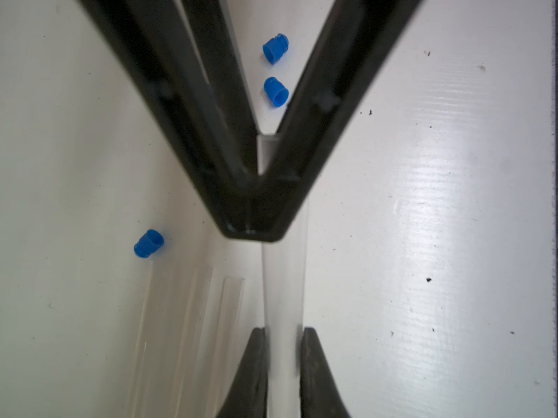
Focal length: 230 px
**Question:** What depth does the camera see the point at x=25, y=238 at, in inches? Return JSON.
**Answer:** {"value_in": 9.1}

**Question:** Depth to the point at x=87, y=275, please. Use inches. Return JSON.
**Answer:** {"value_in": 8.4}

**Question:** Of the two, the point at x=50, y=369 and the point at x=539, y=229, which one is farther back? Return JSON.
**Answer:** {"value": "point at x=50, y=369"}

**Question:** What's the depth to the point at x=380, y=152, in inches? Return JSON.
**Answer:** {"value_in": 7.2}

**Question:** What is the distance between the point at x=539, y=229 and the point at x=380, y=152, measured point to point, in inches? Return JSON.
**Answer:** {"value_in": 4.6}

